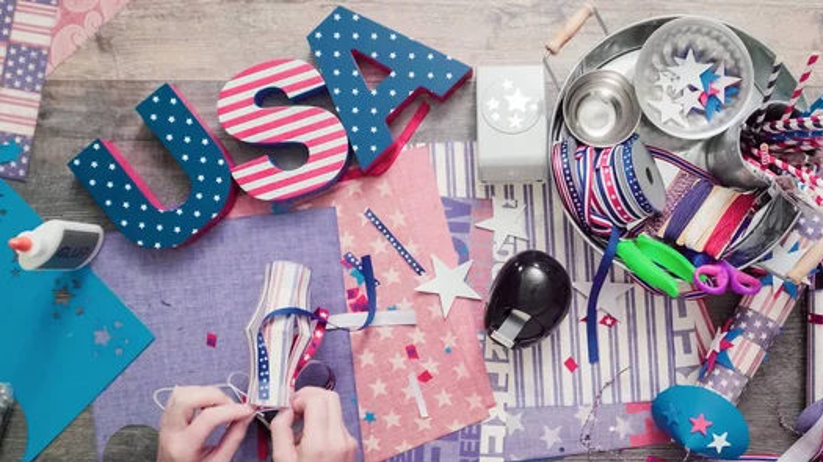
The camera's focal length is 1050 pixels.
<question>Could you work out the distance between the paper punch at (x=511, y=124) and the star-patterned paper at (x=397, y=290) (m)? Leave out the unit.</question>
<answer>0.223</answer>
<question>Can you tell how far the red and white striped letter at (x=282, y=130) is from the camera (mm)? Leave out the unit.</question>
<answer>1145</answer>
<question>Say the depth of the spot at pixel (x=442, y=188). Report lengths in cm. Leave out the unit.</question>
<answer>116.7</answer>
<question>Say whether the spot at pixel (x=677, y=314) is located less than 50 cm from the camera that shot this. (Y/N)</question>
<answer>N</answer>
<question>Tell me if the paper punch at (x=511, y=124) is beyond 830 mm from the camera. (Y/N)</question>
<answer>Y</answer>
